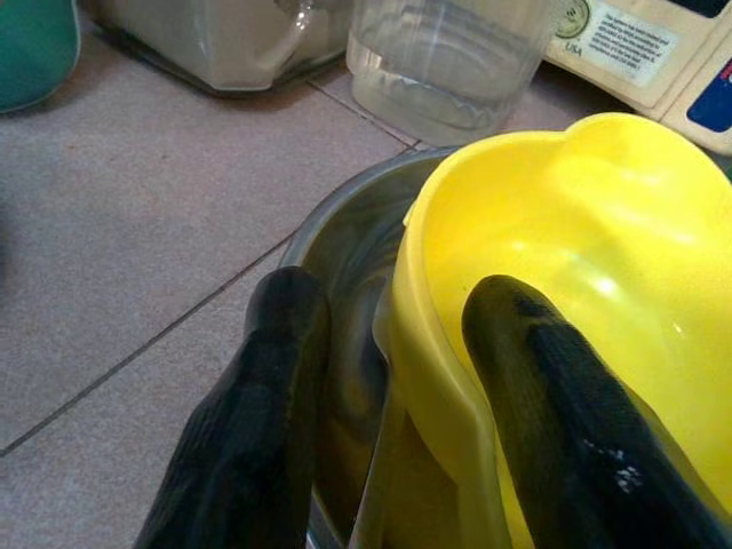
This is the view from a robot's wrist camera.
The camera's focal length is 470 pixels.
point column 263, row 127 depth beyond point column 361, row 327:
6.0 cm
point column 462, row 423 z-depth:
8.0 cm
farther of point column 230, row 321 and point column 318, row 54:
point column 318, row 54
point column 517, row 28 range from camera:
19.3 cm
